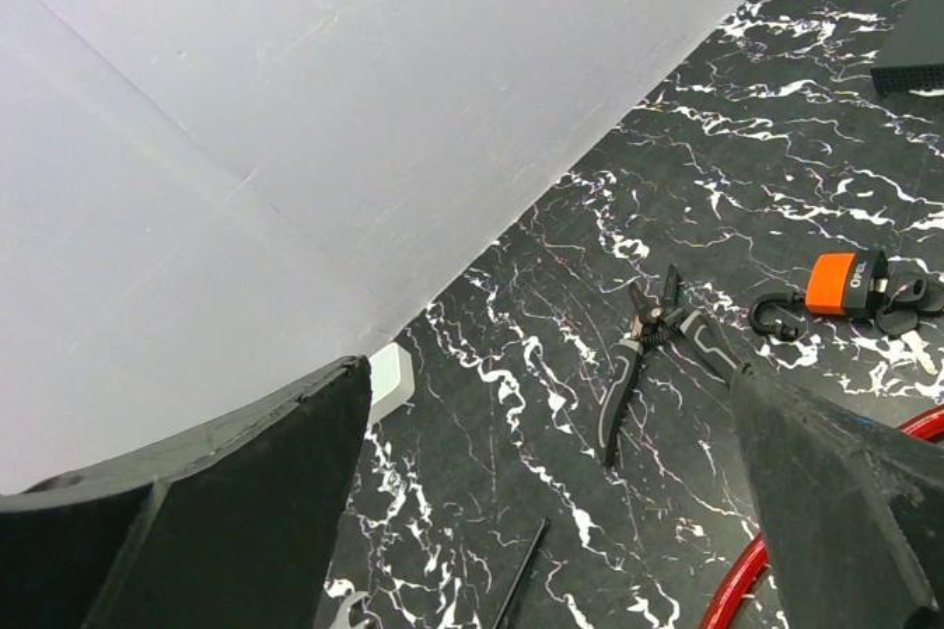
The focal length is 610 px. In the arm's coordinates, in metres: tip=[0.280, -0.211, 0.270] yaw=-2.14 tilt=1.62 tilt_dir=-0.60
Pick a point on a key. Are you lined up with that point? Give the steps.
Key: at (897, 321)
Going straight down, the gripper lands at: (814, 623)
Gap right in the image ~ 0.097 m
Gap up in the image ~ 0.156 m
Image right, in the arm's axes = (cos(yaw), sin(yaw)) = (cos(-2.14), sin(-2.14)) = (-0.539, -0.842)
Image up, in the arm's axes = (-sin(yaw), cos(yaw)) = (0.842, -0.539)
Move = gap right * image right + gap up * image up = 0.097 * (-0.539, -0.842) + 0.156 * (0.842, -0.539) = (0.079, -0.166) m
Target = tip + move = (0.280, -0.211) + (0.079, -0.166) = (0.359, -0.377) m
Distance to move = sqrt(0.079**2 + (-0.166)**2) = 0.184 m
Lined up (within 0.02 m)? 0.184 >= 0.02, so no
